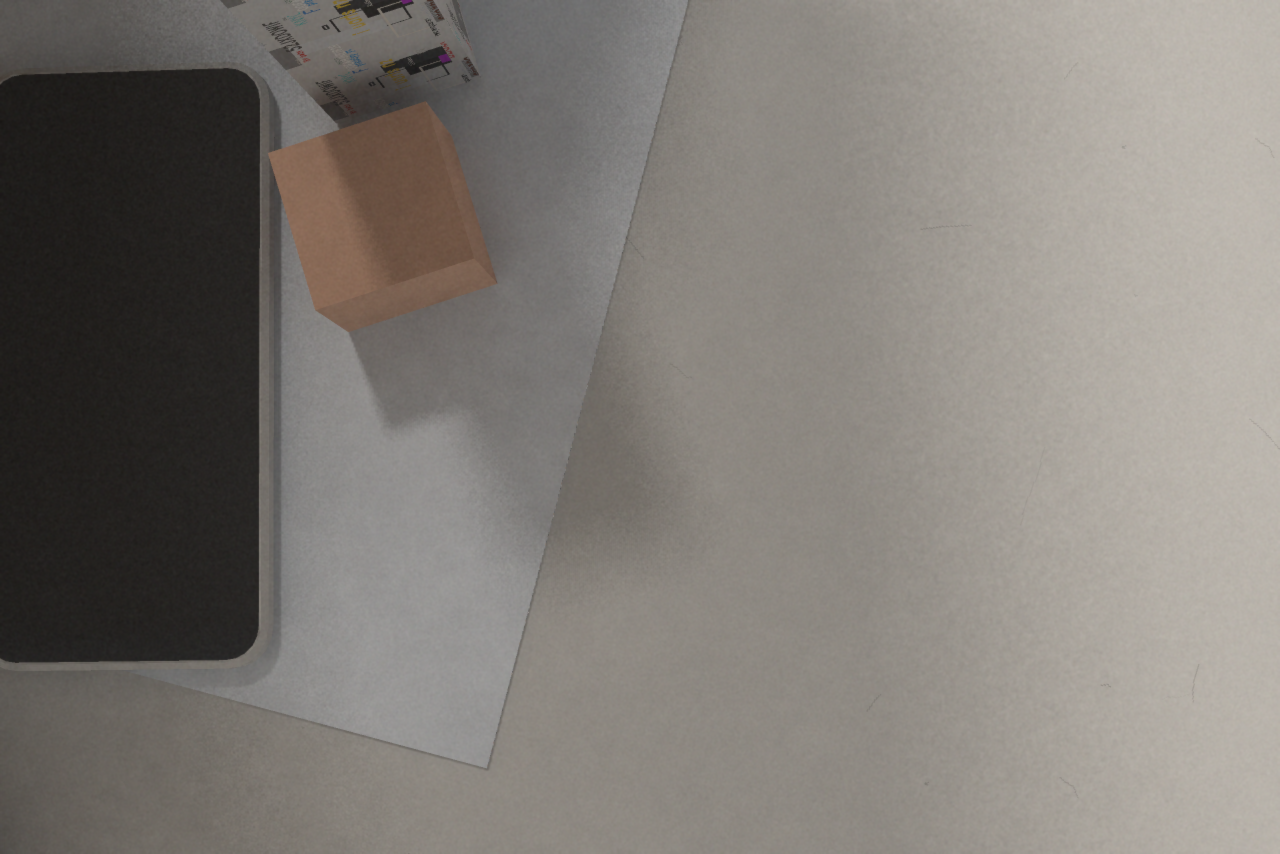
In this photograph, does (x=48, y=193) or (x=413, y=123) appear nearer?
(x=413, y=123)

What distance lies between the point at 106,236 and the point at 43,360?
34 mm

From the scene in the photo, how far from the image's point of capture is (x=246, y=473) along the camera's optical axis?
590 mm

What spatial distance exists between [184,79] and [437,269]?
90 mm

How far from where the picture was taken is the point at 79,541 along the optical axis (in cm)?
59.2

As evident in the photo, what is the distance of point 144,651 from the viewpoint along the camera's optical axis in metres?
0.588

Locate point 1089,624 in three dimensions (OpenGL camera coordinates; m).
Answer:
(0.106, -0.046, -0.580)

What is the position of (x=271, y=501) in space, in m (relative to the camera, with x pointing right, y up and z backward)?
(-0.089, -0.018, -0.594)

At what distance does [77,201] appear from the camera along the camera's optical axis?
60.0 cm

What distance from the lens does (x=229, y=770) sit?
1.947ft

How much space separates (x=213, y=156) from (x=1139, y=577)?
243 mm

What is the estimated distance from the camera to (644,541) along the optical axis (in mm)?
590

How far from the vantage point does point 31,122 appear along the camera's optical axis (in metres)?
0.603

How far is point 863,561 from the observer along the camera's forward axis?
586mm

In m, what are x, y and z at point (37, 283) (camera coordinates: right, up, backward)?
(-0.146, 0.035, -0.599)

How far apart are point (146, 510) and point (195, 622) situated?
29 mm

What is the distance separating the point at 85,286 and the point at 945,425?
0.210 metres

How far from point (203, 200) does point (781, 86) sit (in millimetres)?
143

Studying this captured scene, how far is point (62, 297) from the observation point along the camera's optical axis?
0.598m
